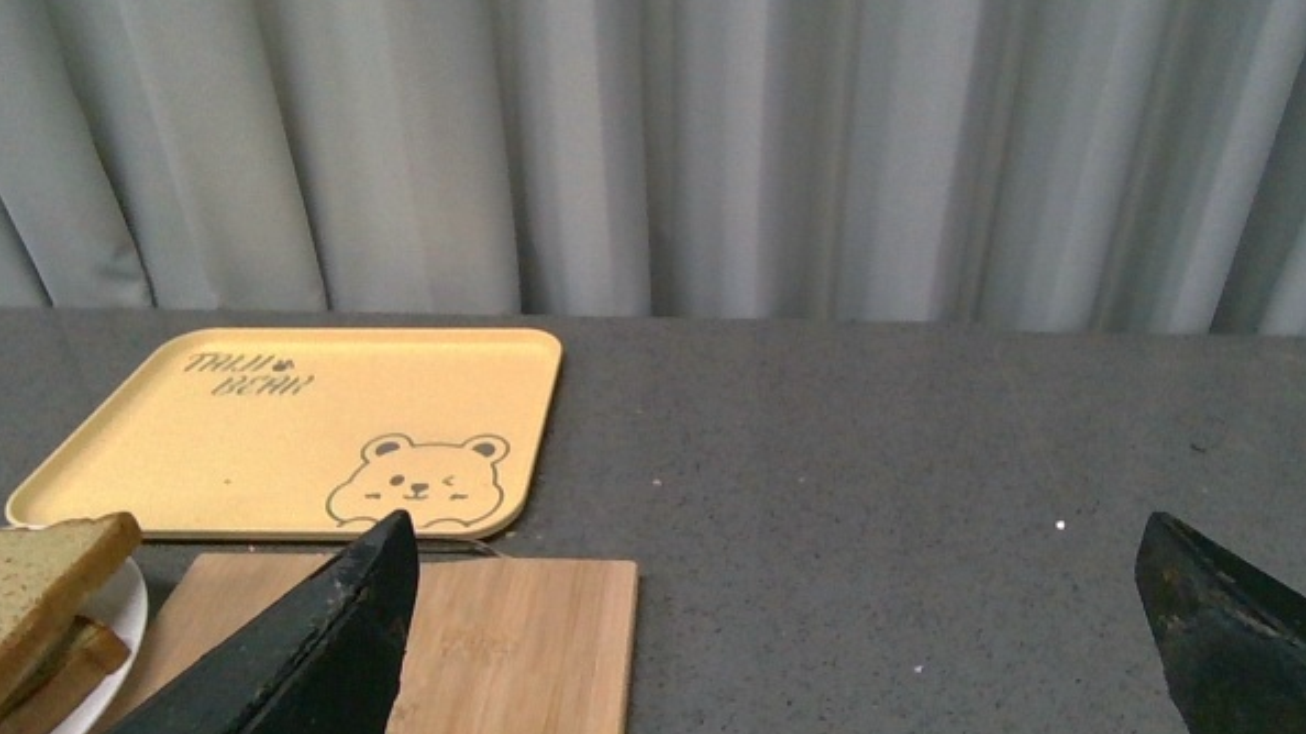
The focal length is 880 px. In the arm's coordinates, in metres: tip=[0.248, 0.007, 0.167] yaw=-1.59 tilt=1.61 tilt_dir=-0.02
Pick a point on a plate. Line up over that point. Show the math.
Plate: at (130, 609)
Where the gripper would land: below the image
Gap right in the image ≈ -0.284 m
Gap up in the image ≈ 0.232 m
Image right, in the arm's axes = (cos(yaw), sin(yaw)) = (cos(-1.59), sin(-1.59)) = (-0.019, -1.000)
Image up, in the arm's axes = (-sin(yaw), cos(yaw)) = (1.000, -0.019)
Move = gap right × image right + gap up × image up = -0.284 × (-0.019, -1.000) + 0.232 × (1.000, -0.019) = (0.237, 0.280) m
New position = tip + move = (0.248, 0.007) + (0.237, 0.280) = (0.485, 0.287) m
Distance to move = √(0.237² + 0.280²) = 0.367 m
Lined up before moving (within 0.02 m)? 0.367 ≥ 0.02, so no
